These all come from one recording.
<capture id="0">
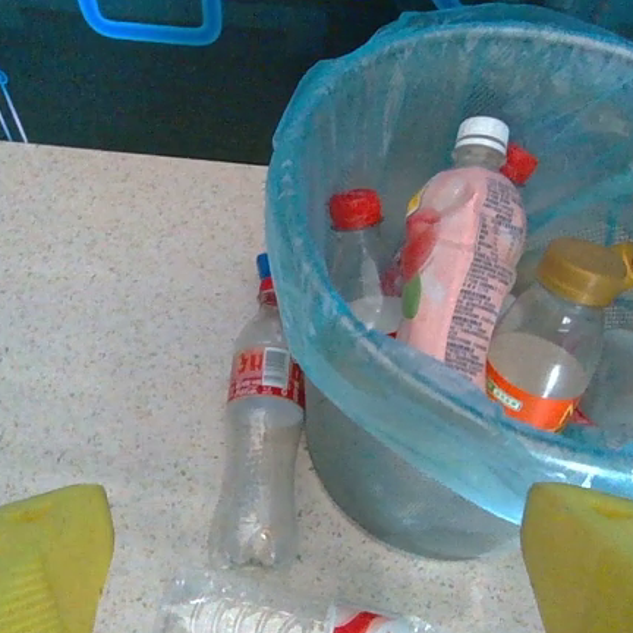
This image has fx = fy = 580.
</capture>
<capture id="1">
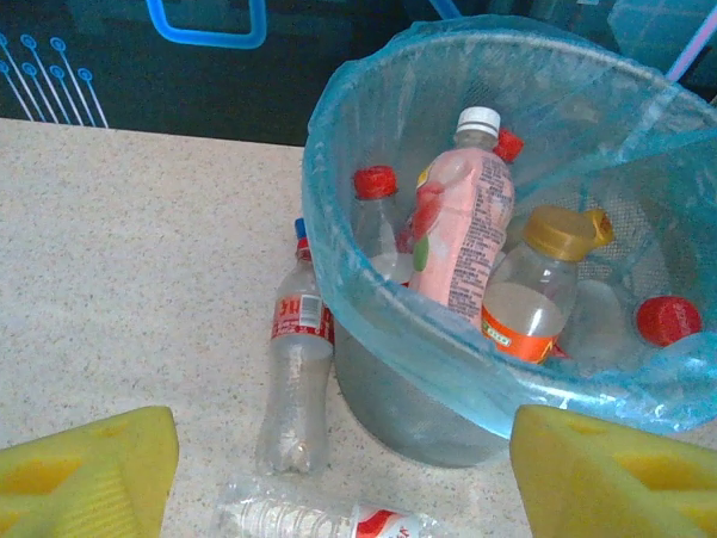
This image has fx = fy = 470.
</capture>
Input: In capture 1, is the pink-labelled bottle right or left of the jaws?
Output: right
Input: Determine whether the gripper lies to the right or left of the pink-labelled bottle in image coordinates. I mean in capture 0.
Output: left
